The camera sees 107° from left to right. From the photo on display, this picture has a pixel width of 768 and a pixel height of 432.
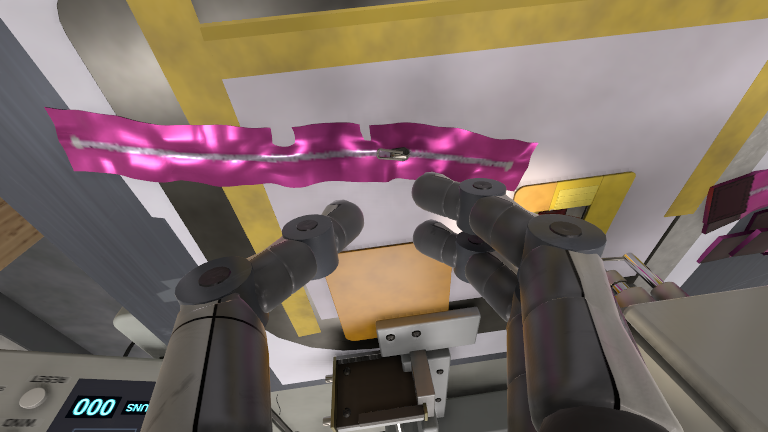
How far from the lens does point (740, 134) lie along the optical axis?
166 mm

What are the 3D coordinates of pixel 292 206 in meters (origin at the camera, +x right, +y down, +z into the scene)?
(-0.053, -0.006, 0.166)

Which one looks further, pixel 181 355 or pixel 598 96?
pixel 598 96

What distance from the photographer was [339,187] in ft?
0.530

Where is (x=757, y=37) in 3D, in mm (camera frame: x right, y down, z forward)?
(175, -84, 134)

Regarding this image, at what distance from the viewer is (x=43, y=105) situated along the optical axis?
0.124 m

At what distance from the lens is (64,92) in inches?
4.79

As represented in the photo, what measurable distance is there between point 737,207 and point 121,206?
0.389 meters

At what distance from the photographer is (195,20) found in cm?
11.0

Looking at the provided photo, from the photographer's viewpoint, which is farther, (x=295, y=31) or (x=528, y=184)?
(x=528, y=184)

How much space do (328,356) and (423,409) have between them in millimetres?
99

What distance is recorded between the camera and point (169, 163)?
0.461 ft

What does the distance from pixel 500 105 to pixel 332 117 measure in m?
0.083

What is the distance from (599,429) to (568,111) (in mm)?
154

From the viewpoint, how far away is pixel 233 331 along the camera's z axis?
0.065 meters

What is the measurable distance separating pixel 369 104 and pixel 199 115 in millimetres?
78

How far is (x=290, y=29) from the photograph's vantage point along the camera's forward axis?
0.375 feet

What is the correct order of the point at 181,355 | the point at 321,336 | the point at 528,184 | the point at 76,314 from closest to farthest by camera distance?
the point at 181,355 < the point at 528,184 < the point at 321,336 < the point at 76,314

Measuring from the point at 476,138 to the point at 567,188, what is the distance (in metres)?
0.073

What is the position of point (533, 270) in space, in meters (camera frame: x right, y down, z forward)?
(0.034, 0.012, 0.065)

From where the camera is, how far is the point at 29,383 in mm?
299

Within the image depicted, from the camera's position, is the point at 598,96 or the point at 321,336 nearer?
the point at 598,96

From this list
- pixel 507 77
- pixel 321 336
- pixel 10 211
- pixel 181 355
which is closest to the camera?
pixel 181 355
